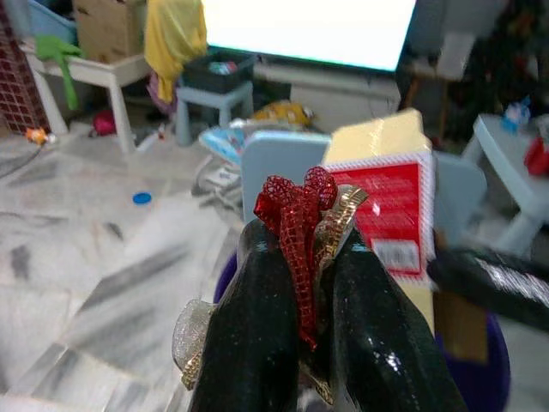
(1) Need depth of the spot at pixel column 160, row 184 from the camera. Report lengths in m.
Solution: 1.288 m
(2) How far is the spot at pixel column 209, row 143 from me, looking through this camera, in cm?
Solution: 96.7 cm
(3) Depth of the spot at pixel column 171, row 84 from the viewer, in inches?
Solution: 54.1 in
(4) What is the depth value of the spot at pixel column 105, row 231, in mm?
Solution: 1087 mm
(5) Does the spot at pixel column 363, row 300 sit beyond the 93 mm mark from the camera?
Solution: No
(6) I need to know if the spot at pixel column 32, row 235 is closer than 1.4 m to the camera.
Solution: Yes
